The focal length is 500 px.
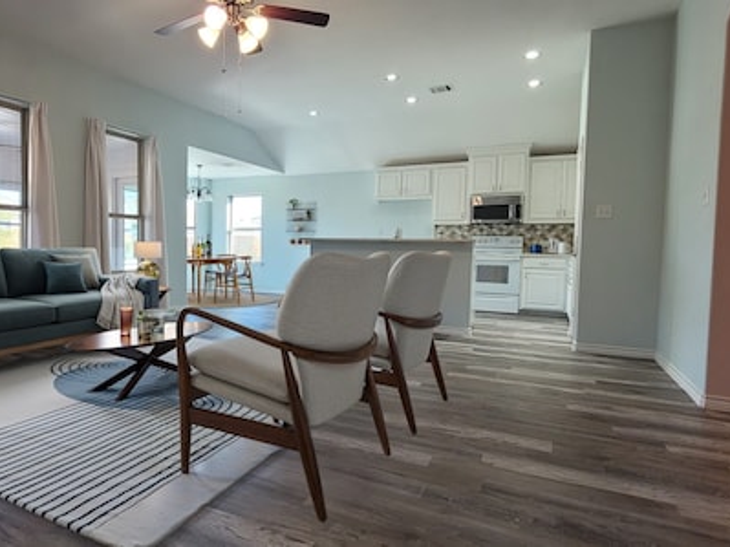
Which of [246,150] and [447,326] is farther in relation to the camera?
[246,150]

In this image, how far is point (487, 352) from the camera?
4628 mm

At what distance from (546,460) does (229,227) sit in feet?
28.5

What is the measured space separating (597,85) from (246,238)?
6984 mm

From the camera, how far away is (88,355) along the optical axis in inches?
145

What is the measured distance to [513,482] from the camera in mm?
2101

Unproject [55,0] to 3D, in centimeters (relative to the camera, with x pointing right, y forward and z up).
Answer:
(-245, 360, 216)

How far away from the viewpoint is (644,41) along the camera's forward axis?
15.1 feet

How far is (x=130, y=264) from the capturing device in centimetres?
607

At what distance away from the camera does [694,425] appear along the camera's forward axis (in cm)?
297

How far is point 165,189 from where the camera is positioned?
6.23m

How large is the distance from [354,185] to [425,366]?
5743mm

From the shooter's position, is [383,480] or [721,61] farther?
[721,61]

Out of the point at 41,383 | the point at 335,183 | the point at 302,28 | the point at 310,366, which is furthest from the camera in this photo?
the point at 335,183

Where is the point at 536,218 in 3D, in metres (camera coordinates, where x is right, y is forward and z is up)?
(2.41, 7.69, 0.79)

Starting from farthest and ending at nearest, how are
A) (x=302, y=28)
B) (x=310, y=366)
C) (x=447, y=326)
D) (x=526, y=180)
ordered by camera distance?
(x=526, y=180) > (x=447, y=326) > (x=302, y=28) > (x=310, y=366)

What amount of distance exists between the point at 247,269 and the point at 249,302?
1.18 m

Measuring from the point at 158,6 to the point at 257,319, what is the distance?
3.45 metres

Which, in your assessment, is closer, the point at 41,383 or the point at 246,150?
the point at 41,383

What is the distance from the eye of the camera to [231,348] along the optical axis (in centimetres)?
194

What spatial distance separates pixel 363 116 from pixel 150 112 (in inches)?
118

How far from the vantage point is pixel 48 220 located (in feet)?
14.9

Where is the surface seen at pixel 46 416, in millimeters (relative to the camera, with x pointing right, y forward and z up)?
(-1689, 2406, -760)
